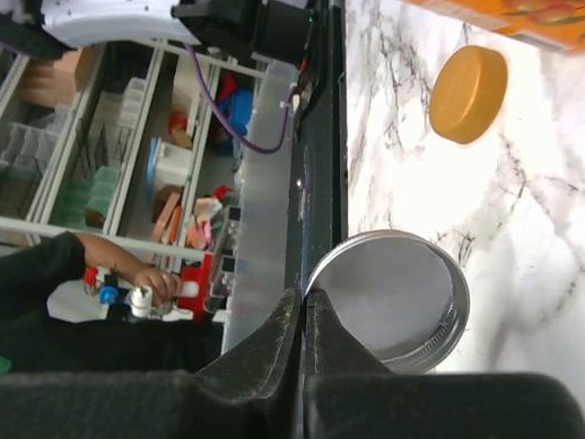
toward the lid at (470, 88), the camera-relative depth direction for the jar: farther
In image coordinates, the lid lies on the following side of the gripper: right.
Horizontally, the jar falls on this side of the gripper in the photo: right
